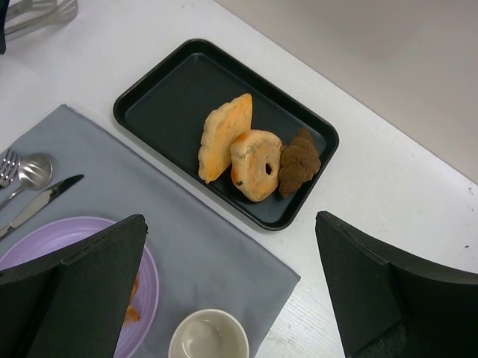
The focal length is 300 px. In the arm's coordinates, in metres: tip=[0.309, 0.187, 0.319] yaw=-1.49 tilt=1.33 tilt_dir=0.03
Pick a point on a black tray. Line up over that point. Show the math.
Black tray: pixel (165, 108)
Going straight down, the gripper lands at: (194, 284)
Gap right in the picture ≈ -0.067 m
Gap up in the picture ≈ 0.285 m
Picture right, in the arm's axes = (cos(yaw), sin(yaw)) = (cos(-1.49), sin(-1.49)) = (0.081, -0.997)
Picture up, in the arm's axes = (-sin(yaw), cos(yaw)) = (0.997, 0.081)
Move = gap right · picture right + gap up · picture up = -0.067 · (0.081, -0.997) + 0.285 · (0.997, 0.081) = (0.279, 0.090) m
Goal = tip + move = (0.309, 0.187) + (0.279, 0.090) = (0.588, 0.277) m
Length of the move = √(0.279² + 0.090²) = 0.293 m
Lined up to begin with (within 0.02 m)? 0.293 ≥ 0.02, so no
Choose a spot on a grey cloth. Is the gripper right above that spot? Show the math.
Grey cloth: pixel (211, 266)
Going straight down, the gripper lands at: (194, 284)
Gap right in the picture ≈ 0.023 m
Gap up in the picture ≈ 0.024 m
Picture right, in the arm's axes = (cos(yaw), sin(yaw)) = (cos(-1.49), sin(-1.49)) = (0.081, -0.997)
Picture up, in the arm's axes = (-sin(yaw), cos(yaw)) = (0.997, 0.081)
Move = gap right · picture right + gap up · picture up = 0.023 · (0.081, -0.997) + 0.024 · (0.997, 0.081) = (0.026, -0.021) m
Goal = tip + move = (0.309, 0.187) + (0.026, -0.021) = (0.335, 0.166) m
Length of the move = √(0.026² + (-0.021)²) = 0.033 m
Lined up (within 0.02 m)? 0.033 ≥ 0.02, so no
